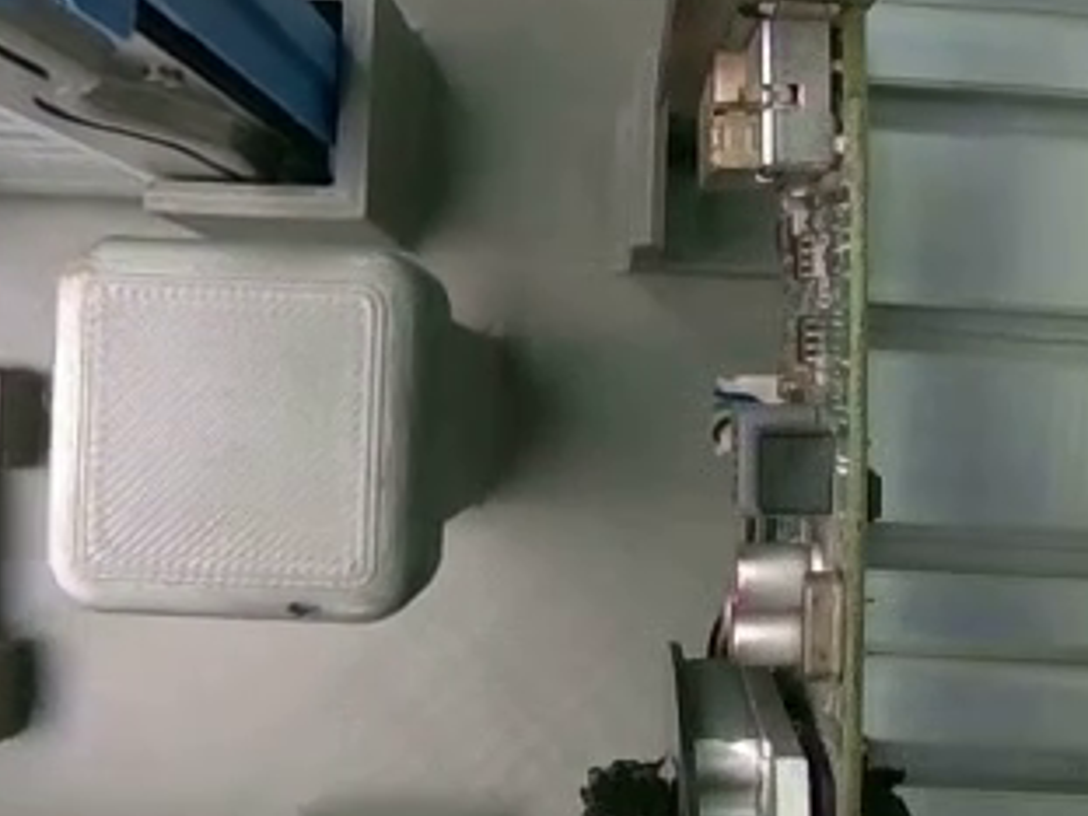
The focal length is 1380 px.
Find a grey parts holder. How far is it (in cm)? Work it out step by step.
Position in the image: (271, 411)
Opposite edges: (270, 614), (281, 246)
Apparent size = √((281 - 270)² + (614 - 246)²) = 368 px
Actual size ≈ 2.8 cm
Distance from the camera = focal length × actual size / apparent size = 1380 × 2.8 / 368 = 10.5 cm
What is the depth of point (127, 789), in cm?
24.3
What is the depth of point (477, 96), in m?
0.244
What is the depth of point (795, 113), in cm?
12.6
